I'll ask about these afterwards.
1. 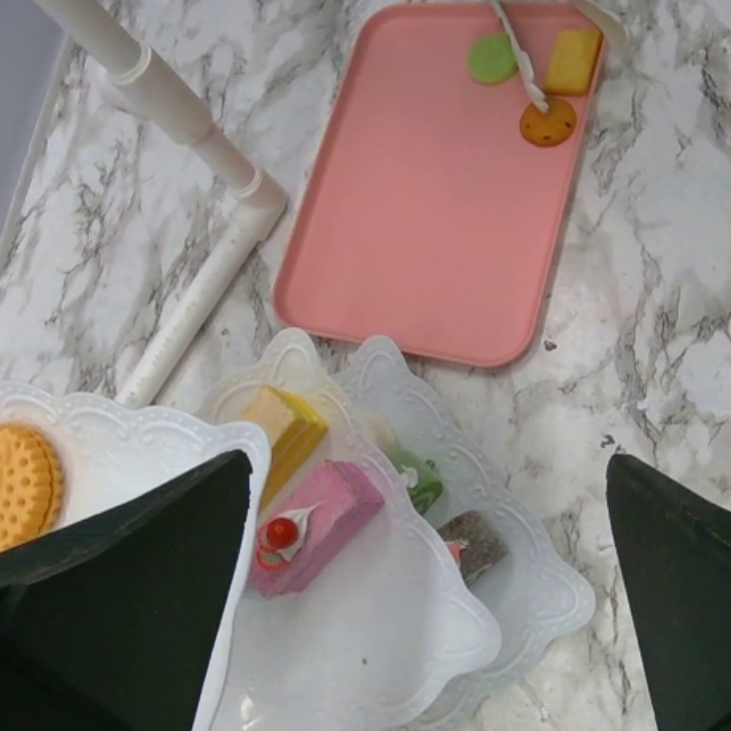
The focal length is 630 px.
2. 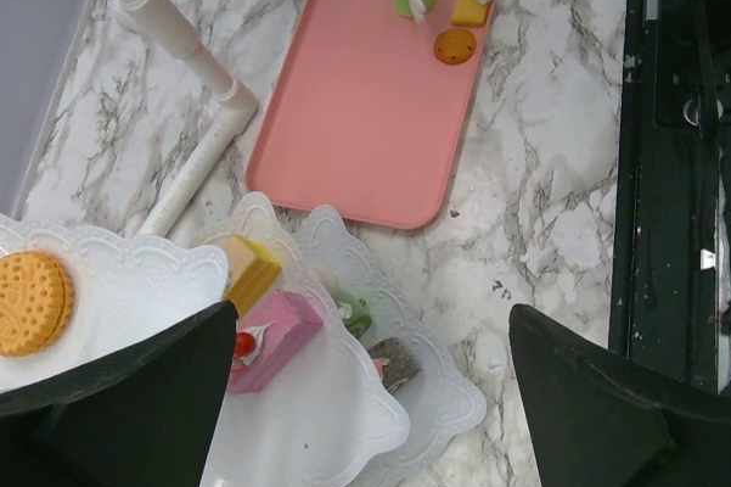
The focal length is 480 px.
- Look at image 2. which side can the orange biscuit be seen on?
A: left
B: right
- A
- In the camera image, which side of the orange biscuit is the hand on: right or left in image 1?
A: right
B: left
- A
